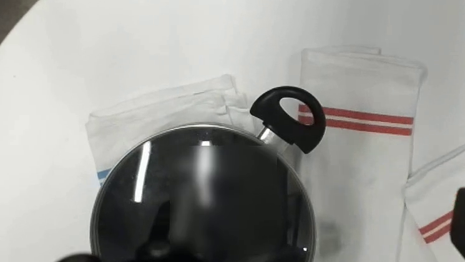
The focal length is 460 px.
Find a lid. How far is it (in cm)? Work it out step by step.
Location: (201, 171)
Opposite edges: (103, 183), (313, 224)
Size in pixels = √((313 - 103)² + (224 - 183)²) = 214 px
Actual size ≈ 23.9 cm
Distance from the camera = focal length × actual size / size in pixels = 460 × 23.9 / 214 = 51.4 cm
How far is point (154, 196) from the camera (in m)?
0.518
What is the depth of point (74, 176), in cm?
61.5
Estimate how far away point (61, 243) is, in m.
0.626
